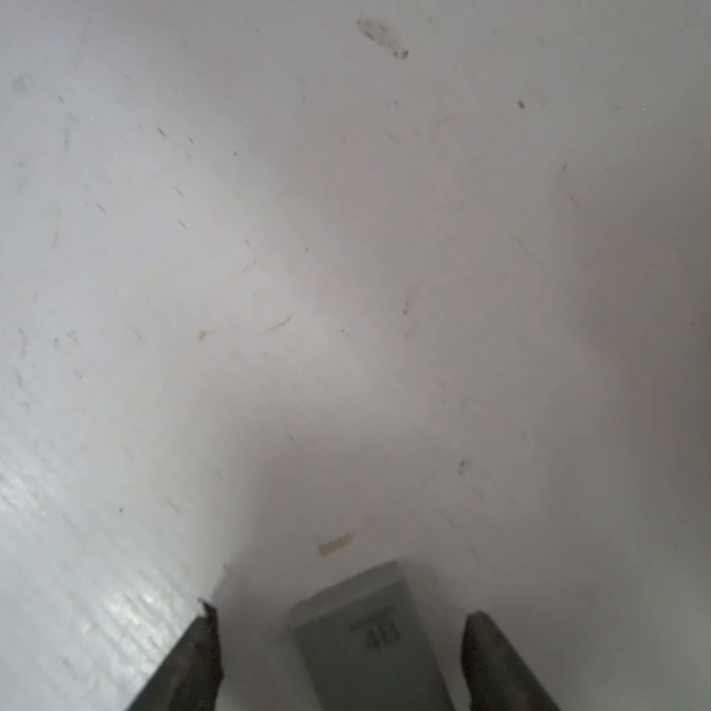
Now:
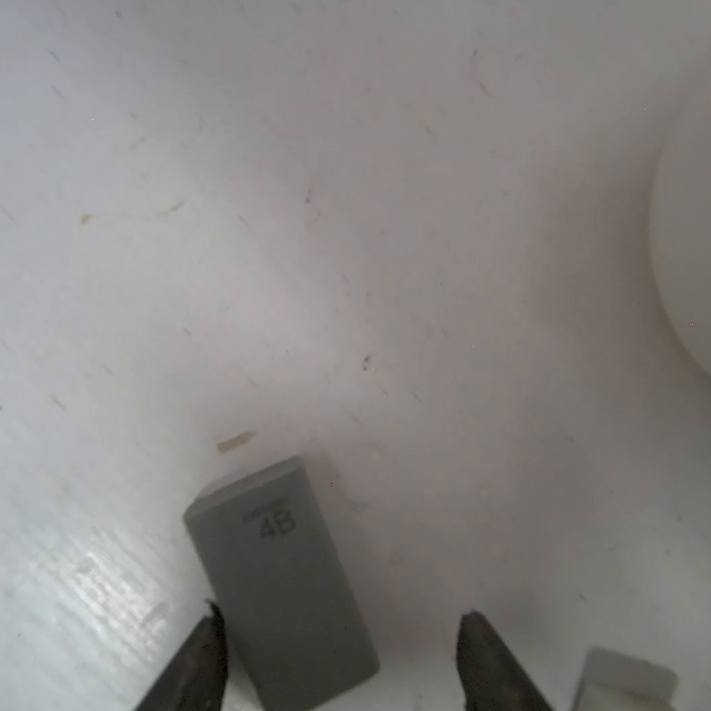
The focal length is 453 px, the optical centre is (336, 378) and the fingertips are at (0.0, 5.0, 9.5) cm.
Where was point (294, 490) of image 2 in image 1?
[398, 601]
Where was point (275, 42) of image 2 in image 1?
[377, 169]
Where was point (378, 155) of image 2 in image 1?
[472, 269]
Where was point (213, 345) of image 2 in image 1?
[315, 450]
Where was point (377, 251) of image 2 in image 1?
[472, 359]
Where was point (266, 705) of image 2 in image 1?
out of view
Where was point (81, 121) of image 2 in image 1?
[201, 247]
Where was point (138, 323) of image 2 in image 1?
[246, 430]
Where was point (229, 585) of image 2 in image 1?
[335, 698]
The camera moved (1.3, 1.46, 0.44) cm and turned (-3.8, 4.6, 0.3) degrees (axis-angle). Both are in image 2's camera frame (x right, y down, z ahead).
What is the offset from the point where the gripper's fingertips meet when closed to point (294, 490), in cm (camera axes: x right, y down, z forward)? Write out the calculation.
In image 1: (398, 601)
Lens distortion: small, but non-square pixels can throw off triangulation
Depth by eye ≈ 8.7 cm
Right of the camera ≈ -0.8 cm
Down from the camera ≈ 2.0 cm
From the fingertips = (right, down, depth) - fingertips = (-0.8, 2.0, 8.7) - (0.0, 5.0, 9.5) = (-0.8, -3.0, -0.8) cm
Is that point where the fingertips would close? no
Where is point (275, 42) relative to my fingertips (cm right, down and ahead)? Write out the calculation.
In image 1: (377, 169)
Lens distortion: small
Without the rotation = (377, 169) rotated by (3.8, -4.6, -0.3) degrees = (340, 132)
Shift in y = 132 - 42 = 90 px
Pixels from centre = 132 - 378 = -246 px
Depth = (focal length × move down - pixels from centre × move ahead) / shift = (453 × 1.46 - (-246) × 0.44) / 90 = (661.38 - (-108.24)) / 90 = 769.62 / 90 = 8.6 cm
Right of the camera ≈ -1.1 cm
Down from the camera ≈ -5.9 cm
From the fingertips = (right, down, depth) - fingertips = (-1.1, -5.9, 8.6) - (0.0, 5.0, 9.5) = (-1.1, -10.9, -0.9) cm
Is that point where the fingertips would close? no
